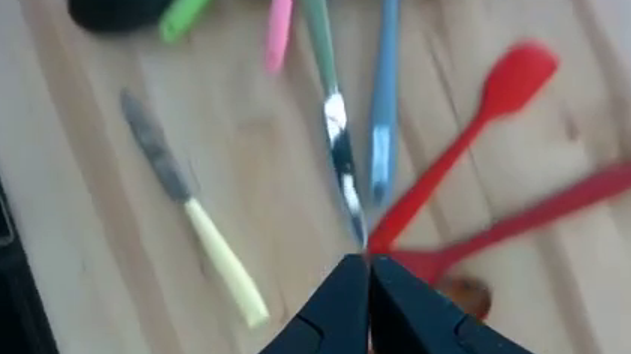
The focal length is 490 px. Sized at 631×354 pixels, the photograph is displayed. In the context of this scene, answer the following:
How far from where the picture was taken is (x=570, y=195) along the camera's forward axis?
366 mm

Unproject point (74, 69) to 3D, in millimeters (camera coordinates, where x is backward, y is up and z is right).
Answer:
(-404, 87, -195)

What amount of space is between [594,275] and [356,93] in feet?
0.767

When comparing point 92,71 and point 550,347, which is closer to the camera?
point 550,347

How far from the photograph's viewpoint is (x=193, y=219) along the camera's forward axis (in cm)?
38.9

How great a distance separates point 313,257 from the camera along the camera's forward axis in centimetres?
38.4

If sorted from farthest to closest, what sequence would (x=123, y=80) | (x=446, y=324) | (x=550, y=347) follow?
(x=123, y=80)
(x=550, y=347)
(x=446, y=324)

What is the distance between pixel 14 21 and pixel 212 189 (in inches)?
8.49

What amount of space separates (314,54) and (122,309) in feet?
0.838

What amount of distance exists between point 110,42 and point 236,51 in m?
0.103

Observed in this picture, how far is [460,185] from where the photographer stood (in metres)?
0.380

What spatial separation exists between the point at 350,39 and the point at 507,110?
134 mm

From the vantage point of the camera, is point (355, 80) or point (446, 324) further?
point (355, 80)

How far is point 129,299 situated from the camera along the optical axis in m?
0.391

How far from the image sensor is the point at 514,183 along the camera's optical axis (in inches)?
14.87

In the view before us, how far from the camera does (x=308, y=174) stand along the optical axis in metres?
0.388

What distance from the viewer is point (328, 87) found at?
0.389m

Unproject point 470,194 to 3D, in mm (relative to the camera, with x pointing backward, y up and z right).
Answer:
(-379, -14, 122)

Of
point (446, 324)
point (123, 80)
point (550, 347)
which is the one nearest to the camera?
point (446, 324)

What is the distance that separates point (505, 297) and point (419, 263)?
72mm

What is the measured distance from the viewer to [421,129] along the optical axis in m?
0.385

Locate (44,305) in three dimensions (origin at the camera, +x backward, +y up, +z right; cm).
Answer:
(-39.5, -10.4, -21.9)

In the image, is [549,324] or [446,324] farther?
[549,324]
